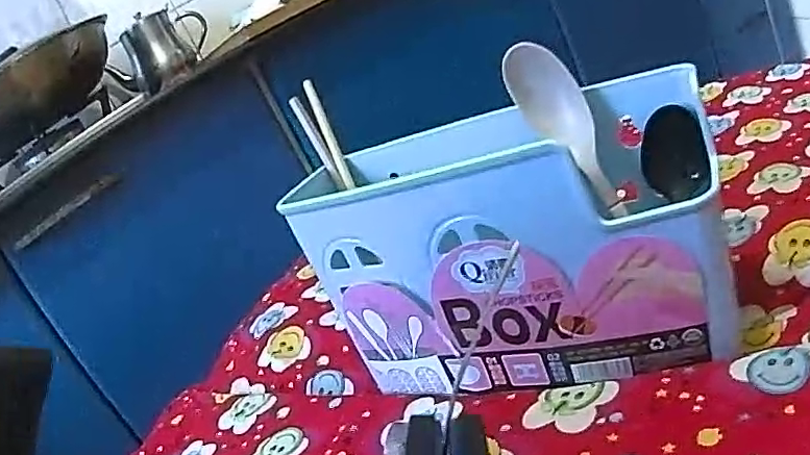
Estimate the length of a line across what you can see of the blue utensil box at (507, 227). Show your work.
Real size: about 12.8 cm
Endpoints: (480, 115), (547, 386)
Size in pixels = sqrt((547 - 480)^2 + (386 - 115)^2) = 279 px
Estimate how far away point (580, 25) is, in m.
0.97
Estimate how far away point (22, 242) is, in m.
0.62
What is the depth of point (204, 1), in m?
1.13
